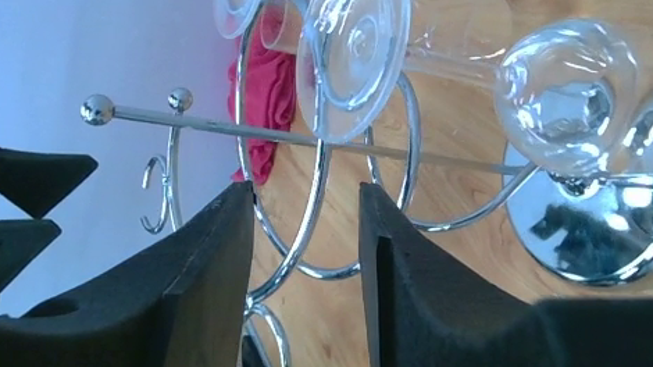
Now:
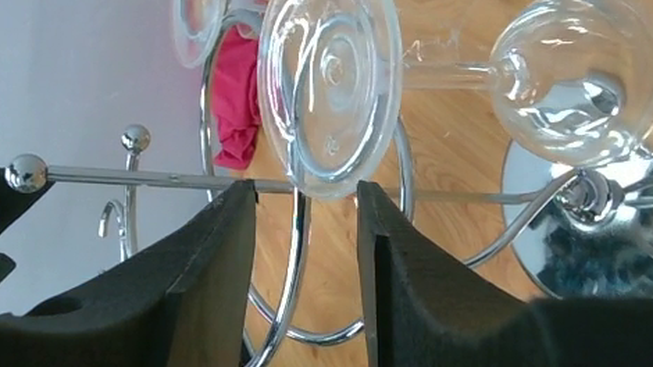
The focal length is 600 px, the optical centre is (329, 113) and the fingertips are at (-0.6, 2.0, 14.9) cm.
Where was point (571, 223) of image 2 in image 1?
[563, 195]
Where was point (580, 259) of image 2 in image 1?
[570, 228]
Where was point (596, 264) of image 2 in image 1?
[584, 232]
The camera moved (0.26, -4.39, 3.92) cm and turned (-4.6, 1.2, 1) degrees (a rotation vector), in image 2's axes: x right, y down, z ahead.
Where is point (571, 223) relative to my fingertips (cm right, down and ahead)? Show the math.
In image 1: (563, 195)
Lens distortion: small
With the camera's turn undone = (563, 195) rotated by (4.6, -1.2, -1) degrees = (548, 142)
Shift in y = 142 - 223 = -81 px
Pixels from centre = 142 - 113 = 29 px
Depth = (focal length * move down - pixels from centre * move ahead) / shift = (600 * (-4.39) - 29 * 3.92) / (-81) = (-2634 - 113.68) / (-81) = -2747.68 / (-81) = 33.9 cm
Right of the camera ~ 13.8 cm
Down from the camera ~ 6.2 cm
From the fingertips = (right, down, depth) - fingertips = (13.8, 6.2, 33.9) - (-0.6, 2.0, 14.9) = (14.4, 4.2, 19.0) cm
Between the fingers? no
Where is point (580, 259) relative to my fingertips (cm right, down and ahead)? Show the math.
In image 1: (570, 228)
Lens distortion: small
With the camera's turn undone = (570, 228) rotated by (4.6, -1.2, -1) degrees = (554, 174)
Shift in y = 174 - 259 = -85 px
Pixels from centre = 174 - 113 = 61 px
Depth = (focal length * move down - pixels from centre * move ahead) / shift = (600 * (-4.39) - 61 * 3.92) / (-85) = (-2634 - 239.12) / (-85) = -2873.12 / (-85) = 33.8 cm
Right of the camera = (x - centre x) * depth / focal length = (580 - 329) * 33.8 / 600 = 14.1 cm
Down from the camera = (y - centre y) * depth / focal length = (259 - 113) * 33.8 / 600 = 8.2 cm
From the fingertips = (right, down, depth) - fingertips = (14.1, 8.2, 33.8) - (-0.6, 2.0, 14.9) = (14.7, 6.2, 18.9) cm
Between the fingers? no
